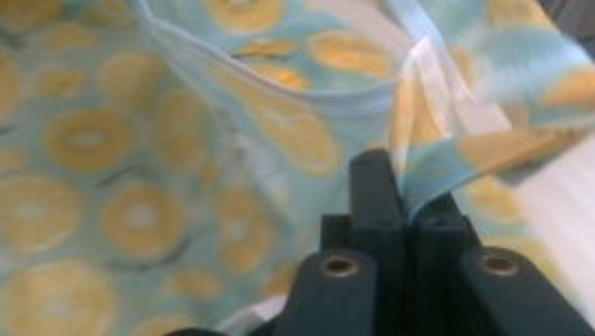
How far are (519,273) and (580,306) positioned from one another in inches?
10.67

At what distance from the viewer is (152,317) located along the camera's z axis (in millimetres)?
253

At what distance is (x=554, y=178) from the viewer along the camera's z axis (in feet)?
1.152

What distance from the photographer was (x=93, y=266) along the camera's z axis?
266 millimetres

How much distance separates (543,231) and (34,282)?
0.311 metres

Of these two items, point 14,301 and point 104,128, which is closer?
point 14,301

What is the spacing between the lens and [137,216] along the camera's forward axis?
28.5 centimetres

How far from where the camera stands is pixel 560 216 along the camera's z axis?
1.078ft

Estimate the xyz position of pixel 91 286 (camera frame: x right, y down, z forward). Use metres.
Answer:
(-0.106, 0.061, 0.260)

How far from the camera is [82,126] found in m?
0.313

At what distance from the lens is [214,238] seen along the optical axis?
0.273 m

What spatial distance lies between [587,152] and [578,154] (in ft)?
0.033

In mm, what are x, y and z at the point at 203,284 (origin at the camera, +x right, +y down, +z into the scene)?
(-50, 62, 262)

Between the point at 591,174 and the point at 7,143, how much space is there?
41.0 centimetres

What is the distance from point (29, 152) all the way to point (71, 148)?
2.2 centimetres

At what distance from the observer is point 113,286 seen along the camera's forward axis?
26.1 cm

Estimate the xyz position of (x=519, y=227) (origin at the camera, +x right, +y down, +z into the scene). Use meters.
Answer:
(0.151, 0.040, 0.312)

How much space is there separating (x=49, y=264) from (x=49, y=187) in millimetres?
49

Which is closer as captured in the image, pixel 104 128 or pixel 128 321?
pixel 128 321

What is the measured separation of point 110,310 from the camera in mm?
253
